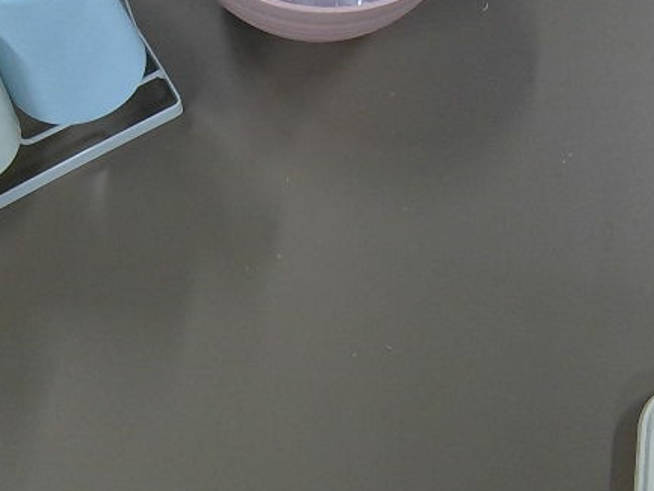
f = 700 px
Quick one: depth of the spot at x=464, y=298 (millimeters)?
430
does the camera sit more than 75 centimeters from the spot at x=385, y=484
no
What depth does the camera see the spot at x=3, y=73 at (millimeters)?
326
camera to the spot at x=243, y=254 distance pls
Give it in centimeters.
42.5
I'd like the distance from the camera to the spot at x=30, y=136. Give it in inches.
16.6
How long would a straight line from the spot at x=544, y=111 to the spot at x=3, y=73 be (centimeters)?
32.1
